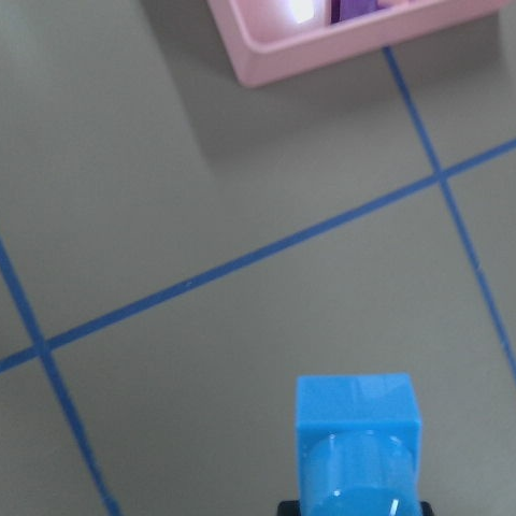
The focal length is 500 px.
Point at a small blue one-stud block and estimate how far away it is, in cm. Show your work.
Pixel: (358, 424)
Edges: (298, 445), (419, 445)
Apparent span = 419 − 298 = 121 px
True span ≈ 3.9 cm
Distance from the camera = focal length × true span / apparent span = 500 × 3.9 / 121 = 16.1 cm
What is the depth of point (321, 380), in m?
0.181
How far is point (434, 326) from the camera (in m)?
0.507
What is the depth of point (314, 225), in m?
0.481
